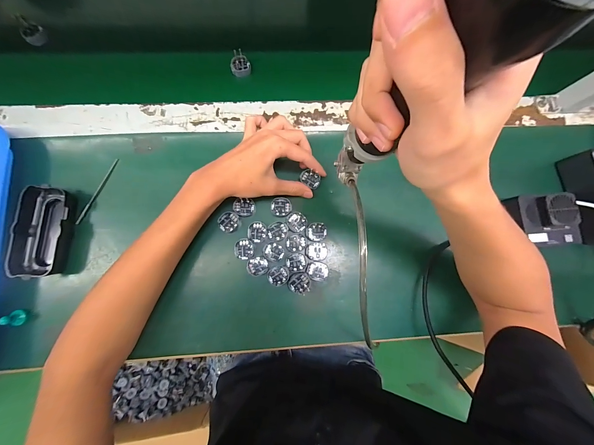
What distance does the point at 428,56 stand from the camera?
0.261 feet

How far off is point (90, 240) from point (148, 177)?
0.366 feet

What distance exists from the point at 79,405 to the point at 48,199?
24.9 cm

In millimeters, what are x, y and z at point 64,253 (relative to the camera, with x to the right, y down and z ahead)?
(-292, 39, 318)

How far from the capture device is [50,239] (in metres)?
0.329

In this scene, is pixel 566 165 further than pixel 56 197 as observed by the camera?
Yes

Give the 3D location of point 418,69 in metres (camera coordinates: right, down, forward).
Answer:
(0.039, -0.049, 0.082)

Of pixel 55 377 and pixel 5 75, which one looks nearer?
pixel 55 377

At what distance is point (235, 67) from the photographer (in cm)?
37.6

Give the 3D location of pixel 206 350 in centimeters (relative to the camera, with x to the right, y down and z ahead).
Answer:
(-11.4, 16.2, 32.0)

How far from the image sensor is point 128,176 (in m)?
0.355

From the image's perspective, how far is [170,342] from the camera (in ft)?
1.033

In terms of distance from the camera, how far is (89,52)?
23.37 inches

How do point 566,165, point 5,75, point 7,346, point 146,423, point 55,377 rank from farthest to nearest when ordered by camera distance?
point 146,423, point 5,75, point 566,165, point 7,346, point 55,377

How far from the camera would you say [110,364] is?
10.40 inches

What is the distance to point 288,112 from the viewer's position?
370 mm

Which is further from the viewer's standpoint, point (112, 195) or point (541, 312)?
point (112, 195)

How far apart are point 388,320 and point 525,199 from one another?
0.803ft

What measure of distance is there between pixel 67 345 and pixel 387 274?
36.9 centimetres

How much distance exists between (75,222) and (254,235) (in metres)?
0.231

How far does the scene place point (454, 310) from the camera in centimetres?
34.6

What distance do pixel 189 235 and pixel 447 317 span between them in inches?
13.70

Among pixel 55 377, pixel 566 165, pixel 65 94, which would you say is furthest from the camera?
pixel 65 94
